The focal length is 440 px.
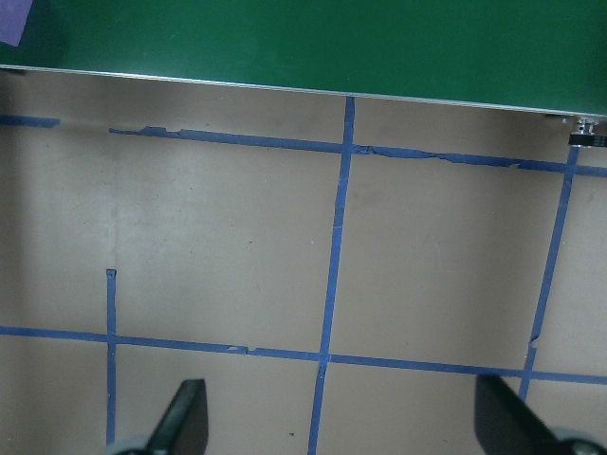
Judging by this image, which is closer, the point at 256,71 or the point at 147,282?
the point at 256,71

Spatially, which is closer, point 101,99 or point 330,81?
point 330,81

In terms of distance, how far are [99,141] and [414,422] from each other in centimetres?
48.4

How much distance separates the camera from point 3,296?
501 millimetres

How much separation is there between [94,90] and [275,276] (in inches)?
10.78

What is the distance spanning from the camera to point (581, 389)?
20.46 inches

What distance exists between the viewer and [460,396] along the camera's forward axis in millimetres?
522

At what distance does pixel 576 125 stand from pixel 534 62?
0.092 metres

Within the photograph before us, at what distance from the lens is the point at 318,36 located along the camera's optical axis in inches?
14.75

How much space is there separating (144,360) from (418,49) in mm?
445

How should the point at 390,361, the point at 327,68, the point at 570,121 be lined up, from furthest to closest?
1. the point at 390,361
2. the point at 570,121
3. the point at 327,68

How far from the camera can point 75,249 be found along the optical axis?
48.9cm

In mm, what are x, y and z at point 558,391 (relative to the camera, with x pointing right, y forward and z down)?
(299, 520, 196)

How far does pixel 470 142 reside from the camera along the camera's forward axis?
46.3cm

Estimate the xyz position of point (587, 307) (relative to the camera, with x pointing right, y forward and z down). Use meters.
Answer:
(0.320, 0.499, 0.092)

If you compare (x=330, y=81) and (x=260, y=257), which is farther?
(x=260, y=257)

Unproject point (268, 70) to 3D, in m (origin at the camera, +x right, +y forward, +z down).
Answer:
(-0.033, 0.379, -0.135)

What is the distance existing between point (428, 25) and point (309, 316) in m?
0.320

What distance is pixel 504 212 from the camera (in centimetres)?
47.8

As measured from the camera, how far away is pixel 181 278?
495 millimetres

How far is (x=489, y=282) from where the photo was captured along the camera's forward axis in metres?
0.494

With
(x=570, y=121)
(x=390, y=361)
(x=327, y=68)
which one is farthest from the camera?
(x=390, y=361)

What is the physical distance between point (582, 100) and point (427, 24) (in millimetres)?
153
